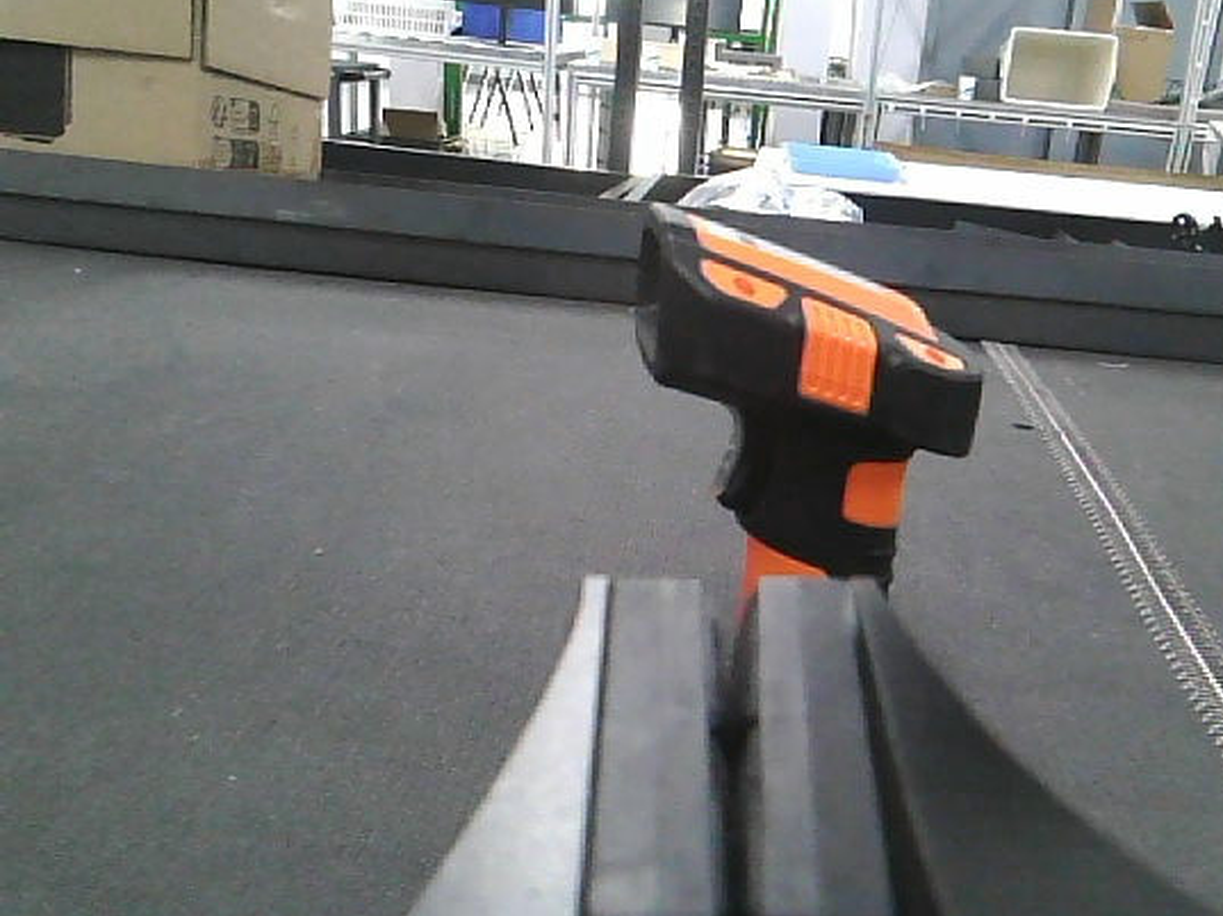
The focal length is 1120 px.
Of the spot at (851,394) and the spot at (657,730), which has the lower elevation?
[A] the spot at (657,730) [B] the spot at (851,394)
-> B
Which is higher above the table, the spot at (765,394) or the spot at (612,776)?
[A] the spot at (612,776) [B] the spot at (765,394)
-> A
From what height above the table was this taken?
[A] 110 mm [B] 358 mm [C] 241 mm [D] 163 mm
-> C
